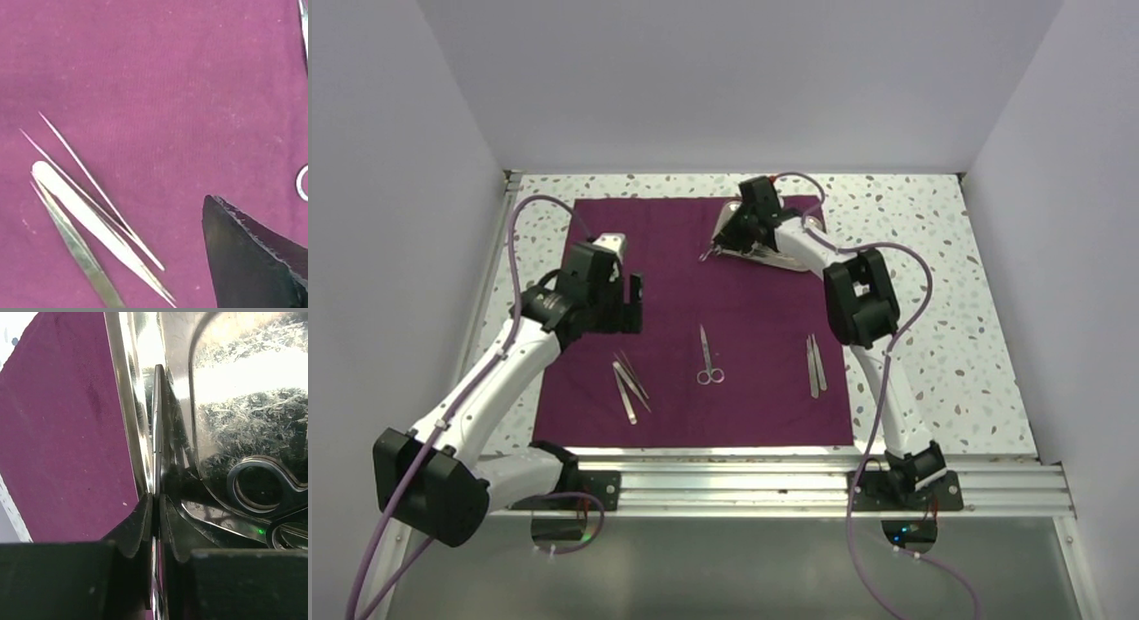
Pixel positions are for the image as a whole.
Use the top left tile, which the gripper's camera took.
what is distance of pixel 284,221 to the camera roughly 316 mm
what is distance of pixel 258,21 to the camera roughly 280 mm
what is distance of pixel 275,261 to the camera roughly 93 mm
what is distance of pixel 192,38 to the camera roughly 276 mm
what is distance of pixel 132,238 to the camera roughly 301 mm
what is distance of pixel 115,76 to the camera roughly 274 mm
